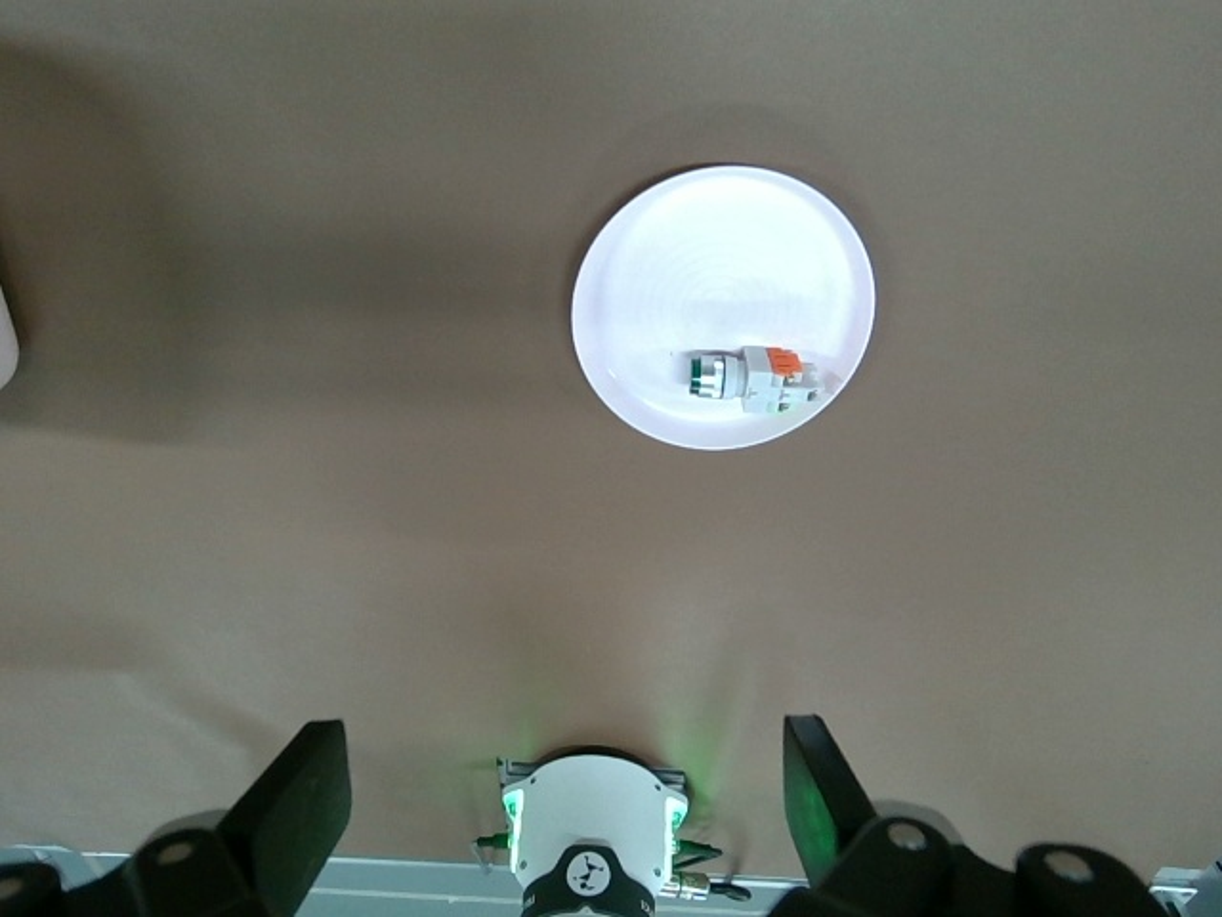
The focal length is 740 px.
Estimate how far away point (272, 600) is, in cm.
62.4
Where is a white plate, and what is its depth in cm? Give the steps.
Pixel: (732, 256)
Edge pixels: (573, 307), (873, 307)
Size in the image = 873 - 573 = 300 px
True size: about 18.6 cm
Distance from the camera = focal length * true size / size in the image = 740 * 18.6 / 300 = 45.9 cm
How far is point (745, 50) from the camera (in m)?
0.391
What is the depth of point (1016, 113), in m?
0.403
